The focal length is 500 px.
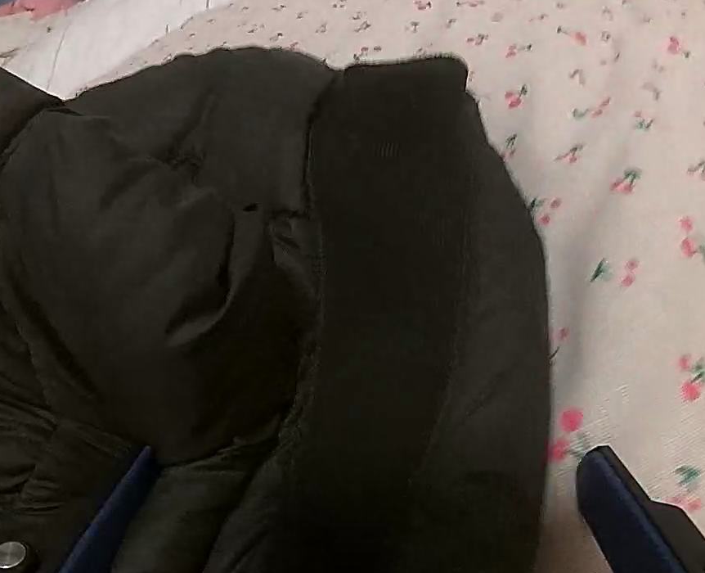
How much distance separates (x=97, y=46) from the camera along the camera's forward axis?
0.572 meters

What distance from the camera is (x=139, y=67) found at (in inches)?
18.67

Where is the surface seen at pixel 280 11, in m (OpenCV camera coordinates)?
(-0.064, -0.242, 0.393)

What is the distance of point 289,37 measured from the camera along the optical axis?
35.1 centimetres

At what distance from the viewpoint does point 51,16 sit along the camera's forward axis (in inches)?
29.21

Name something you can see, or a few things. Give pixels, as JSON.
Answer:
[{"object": "large black puffer jacket", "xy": [178, 300]}]

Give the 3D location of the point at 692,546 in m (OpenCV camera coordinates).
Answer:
(0.058, 0.044, 0.063)

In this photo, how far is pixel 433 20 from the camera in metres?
0.284

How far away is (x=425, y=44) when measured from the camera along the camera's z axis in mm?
270

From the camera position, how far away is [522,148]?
0.189m

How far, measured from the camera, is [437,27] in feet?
0.908
